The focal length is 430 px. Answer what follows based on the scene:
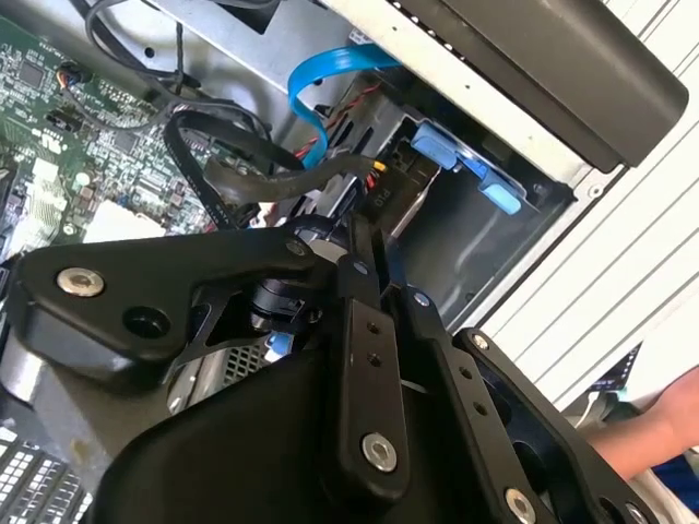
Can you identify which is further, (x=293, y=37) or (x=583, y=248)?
(x=583, y=248)

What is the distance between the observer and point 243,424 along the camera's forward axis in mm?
65

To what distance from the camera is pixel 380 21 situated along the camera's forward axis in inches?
4.84

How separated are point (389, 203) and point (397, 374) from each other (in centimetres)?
9.9

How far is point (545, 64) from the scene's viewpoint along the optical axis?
0.432 ft

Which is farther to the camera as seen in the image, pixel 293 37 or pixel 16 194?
pixel 16 194

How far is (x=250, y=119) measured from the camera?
274mm

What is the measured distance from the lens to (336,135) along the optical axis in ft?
0.688

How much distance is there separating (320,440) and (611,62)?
143 millimetres

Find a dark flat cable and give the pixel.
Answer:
(263, 180)

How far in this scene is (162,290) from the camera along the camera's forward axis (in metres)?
0.073

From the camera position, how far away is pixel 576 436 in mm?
91

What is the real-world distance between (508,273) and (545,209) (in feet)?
0.094

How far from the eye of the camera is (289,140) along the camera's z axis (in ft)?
0.960

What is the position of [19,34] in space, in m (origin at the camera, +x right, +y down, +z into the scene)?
(-0.188, -0.132, 0.243)

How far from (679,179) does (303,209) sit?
313 mm

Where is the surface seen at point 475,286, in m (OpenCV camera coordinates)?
(0.054, 0.009, 0.186)

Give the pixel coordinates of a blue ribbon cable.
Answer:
(331,63)

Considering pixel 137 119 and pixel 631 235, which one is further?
pixel 631 235
